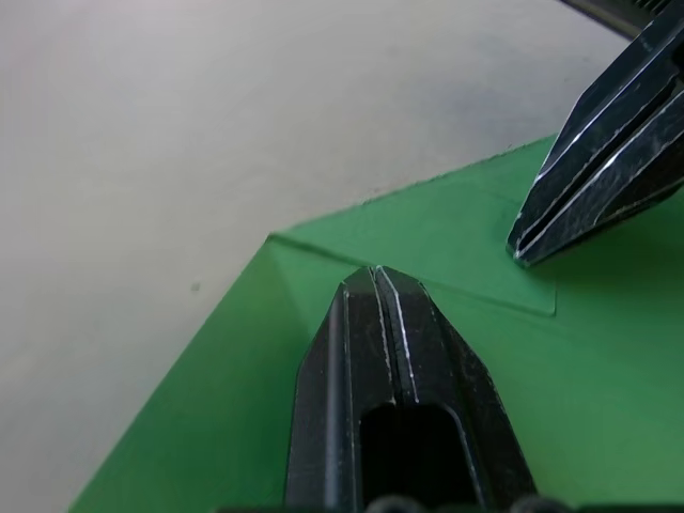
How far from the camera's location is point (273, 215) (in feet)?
0.367

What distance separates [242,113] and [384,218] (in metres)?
0.057

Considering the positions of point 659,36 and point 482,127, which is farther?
point 482,127

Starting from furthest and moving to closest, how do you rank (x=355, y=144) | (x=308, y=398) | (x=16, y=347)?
(x=355, y=144) → (x=16, y=347) → (x=308, y=398)

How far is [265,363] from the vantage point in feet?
0.286

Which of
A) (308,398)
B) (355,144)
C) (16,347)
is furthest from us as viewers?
(355,144)

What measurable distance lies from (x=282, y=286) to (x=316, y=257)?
0.038 feet

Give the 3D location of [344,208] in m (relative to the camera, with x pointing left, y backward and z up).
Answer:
(-0.001, -0.115, 0.013)

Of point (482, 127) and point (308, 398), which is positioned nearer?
point (308, 398)

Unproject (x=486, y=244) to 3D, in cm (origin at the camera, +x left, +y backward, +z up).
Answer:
(-3.8, -11.0, 0.3)

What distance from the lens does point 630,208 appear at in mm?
90

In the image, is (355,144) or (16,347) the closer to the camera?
(16,347)

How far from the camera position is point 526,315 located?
100 mm

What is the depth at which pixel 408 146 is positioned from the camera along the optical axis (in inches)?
5.15

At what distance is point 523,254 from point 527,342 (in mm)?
22

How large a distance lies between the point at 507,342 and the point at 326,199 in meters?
0.059

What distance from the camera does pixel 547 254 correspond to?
10.2 centimetres

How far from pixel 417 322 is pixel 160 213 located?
0.075 m

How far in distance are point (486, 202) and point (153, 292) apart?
0.299 ft

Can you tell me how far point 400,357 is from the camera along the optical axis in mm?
63

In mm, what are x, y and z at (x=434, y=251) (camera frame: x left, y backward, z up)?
(-23, -107, 1)

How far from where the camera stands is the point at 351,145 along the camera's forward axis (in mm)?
129

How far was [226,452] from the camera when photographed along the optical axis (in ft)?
0.252
